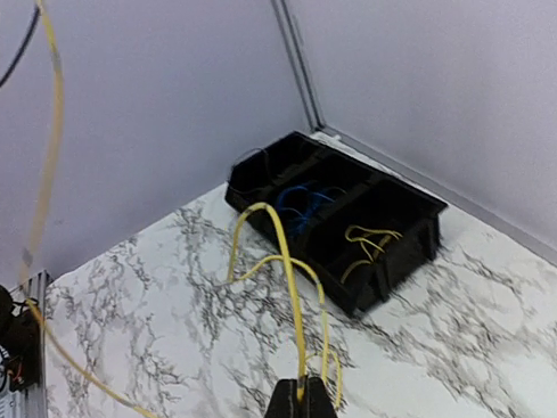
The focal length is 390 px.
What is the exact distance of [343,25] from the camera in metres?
0.638

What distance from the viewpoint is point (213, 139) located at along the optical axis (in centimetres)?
84.7

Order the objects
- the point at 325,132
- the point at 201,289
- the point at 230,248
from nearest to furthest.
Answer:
the point at 201,289
the point at 230,248
the point at 325,132

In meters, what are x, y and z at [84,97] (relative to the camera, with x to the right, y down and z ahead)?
(-0.380, -0.213, 0.682)

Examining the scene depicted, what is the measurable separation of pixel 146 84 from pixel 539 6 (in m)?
0.683

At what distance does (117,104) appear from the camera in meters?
0.720

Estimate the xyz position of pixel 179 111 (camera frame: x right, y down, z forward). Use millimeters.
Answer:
(-208, -202, 784)

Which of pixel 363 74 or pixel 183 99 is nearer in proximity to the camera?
pixel 363 74

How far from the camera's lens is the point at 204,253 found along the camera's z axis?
2.183 ft

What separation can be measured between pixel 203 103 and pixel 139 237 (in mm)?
309

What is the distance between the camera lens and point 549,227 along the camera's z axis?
1.448 ft

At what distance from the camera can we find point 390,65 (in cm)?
58.9

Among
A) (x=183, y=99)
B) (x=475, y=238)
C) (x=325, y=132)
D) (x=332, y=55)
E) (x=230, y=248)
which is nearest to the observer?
(x=475, y=238)

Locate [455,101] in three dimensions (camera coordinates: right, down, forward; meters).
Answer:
(0.248, -0.150, 0.500)

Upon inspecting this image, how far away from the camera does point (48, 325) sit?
635 mm

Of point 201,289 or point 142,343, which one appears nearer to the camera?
point 142,343

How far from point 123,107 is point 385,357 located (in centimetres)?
65.0

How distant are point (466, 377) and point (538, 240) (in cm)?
23.2

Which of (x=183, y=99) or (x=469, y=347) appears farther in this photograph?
(x=183, y=99)

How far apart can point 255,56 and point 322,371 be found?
25.59 inches

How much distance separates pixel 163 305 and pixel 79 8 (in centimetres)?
55.7

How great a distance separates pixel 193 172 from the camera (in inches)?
33.76

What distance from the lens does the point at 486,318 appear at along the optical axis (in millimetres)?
406
